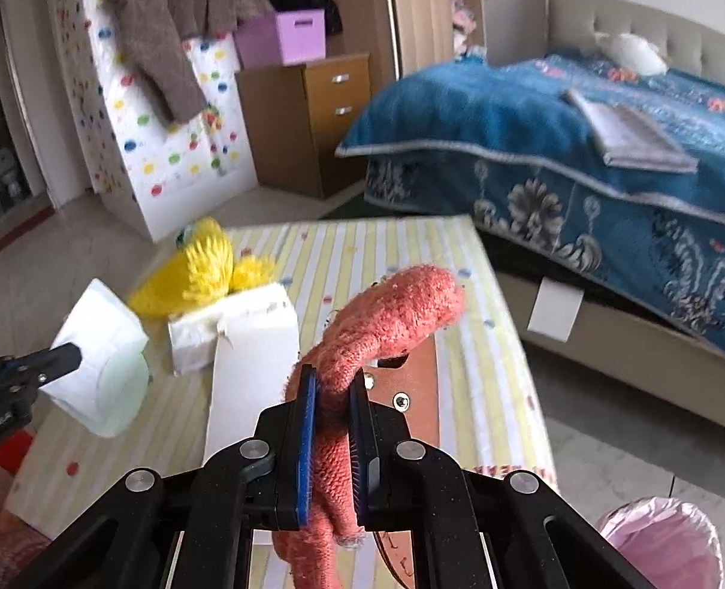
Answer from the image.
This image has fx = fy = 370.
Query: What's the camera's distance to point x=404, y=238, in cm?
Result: roughly 45.6 cm
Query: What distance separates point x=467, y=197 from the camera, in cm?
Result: roughly 56.5 cm
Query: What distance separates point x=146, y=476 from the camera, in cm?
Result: roughly 6.3 cm
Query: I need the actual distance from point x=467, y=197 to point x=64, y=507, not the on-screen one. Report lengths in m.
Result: roughly 0.645 m
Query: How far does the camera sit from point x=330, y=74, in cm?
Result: roughly 124.3 cm
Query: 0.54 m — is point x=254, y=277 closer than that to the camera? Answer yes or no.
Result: yes
